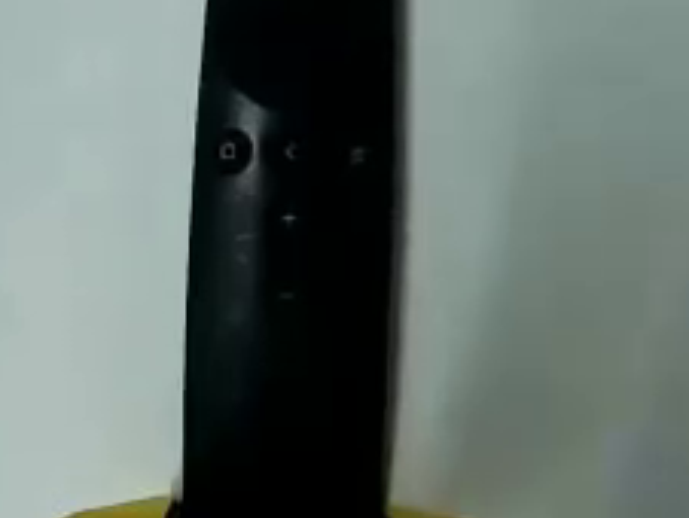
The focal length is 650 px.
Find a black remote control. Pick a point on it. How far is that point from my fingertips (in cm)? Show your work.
Where the fingertips would meet: at (277, 429), depth ≈ 12.4 cm
Black remote control: at (291, 287), depth ≈ 11.1 cm
Forward = object depth − fingertip depth = 11.1 − 12.4 = -1.3 cm
Right of the fingertips ≈ 0.3 cm
Down from the fingertips ≈ -3.2 cm
Distance = √(forward² + right² + down²) = √((-1.3)² + 0.3² + (-3.2)²) = 3.5 cm
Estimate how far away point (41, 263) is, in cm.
13.4
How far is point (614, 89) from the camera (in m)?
0.132
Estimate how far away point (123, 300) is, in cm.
13.3
